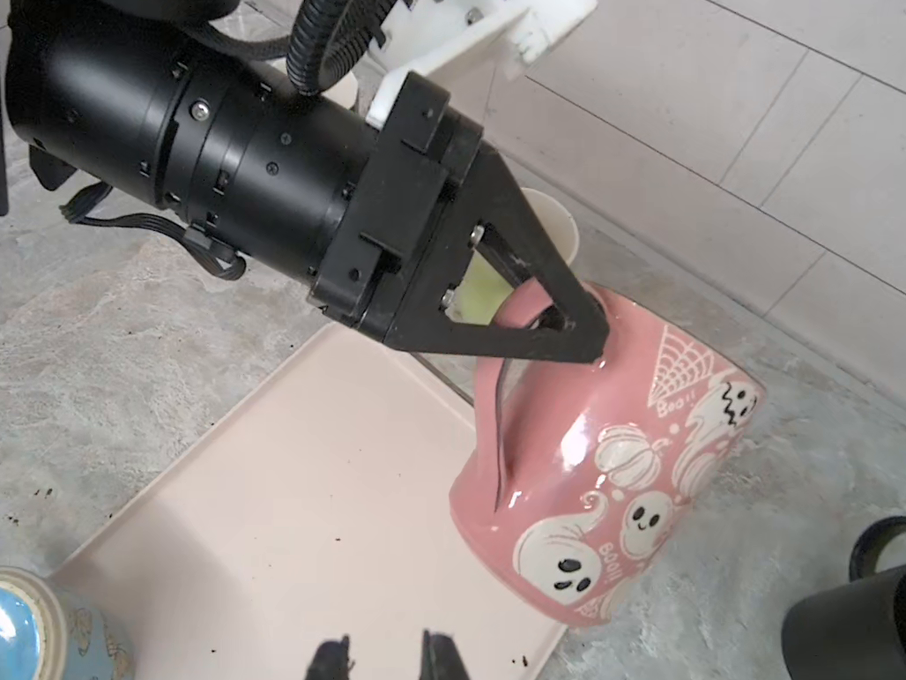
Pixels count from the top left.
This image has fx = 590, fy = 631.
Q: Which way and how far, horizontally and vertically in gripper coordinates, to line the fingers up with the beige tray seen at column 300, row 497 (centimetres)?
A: It's 5.6 cm to the left and 20.5 cm down in the gripper's frame.
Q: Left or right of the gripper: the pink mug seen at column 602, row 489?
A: Hmm, right.
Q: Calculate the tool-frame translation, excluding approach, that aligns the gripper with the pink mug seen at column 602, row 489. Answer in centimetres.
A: The sideways and vertical offset from the gripper's axis to the pink mug seen at column 602, row 489 is 8.4 cm to the right and 6.0 cm down.
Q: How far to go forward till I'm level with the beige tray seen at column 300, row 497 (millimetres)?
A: Approx. 275 mm.
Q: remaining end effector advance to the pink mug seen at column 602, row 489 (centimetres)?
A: The pink mug seen at column 602, row 489 is 11.1 cm ahead.
